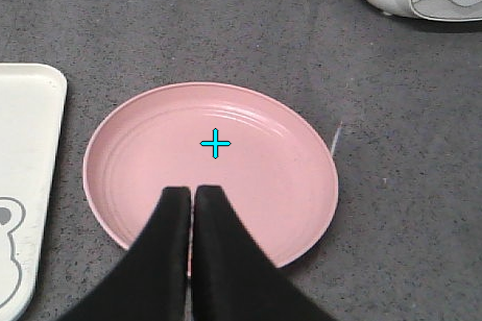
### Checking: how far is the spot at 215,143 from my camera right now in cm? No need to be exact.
About 45 cm.

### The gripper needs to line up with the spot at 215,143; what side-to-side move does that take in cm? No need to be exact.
Maybe 2 cm to the right.

